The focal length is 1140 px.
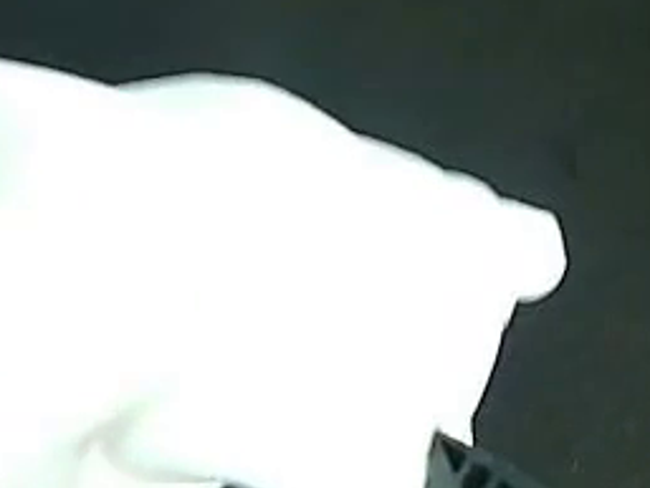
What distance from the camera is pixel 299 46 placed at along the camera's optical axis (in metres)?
0.247

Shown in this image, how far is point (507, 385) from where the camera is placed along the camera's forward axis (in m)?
0.238

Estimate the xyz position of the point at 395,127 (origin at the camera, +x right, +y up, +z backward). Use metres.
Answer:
(0.015, 0.025, -0.245)

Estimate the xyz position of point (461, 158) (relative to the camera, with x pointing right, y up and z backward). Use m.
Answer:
(0.029, 0.019, -0.244)

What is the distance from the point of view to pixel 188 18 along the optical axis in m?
0.248

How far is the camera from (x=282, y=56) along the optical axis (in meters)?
0.247

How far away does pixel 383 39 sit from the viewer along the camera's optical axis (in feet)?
0.810

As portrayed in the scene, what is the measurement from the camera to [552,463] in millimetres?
237

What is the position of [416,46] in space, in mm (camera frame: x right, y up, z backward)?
(20, 42, -246)

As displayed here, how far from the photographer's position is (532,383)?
0.781 feet

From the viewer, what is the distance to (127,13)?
9.80 inches

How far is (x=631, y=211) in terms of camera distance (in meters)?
0.241
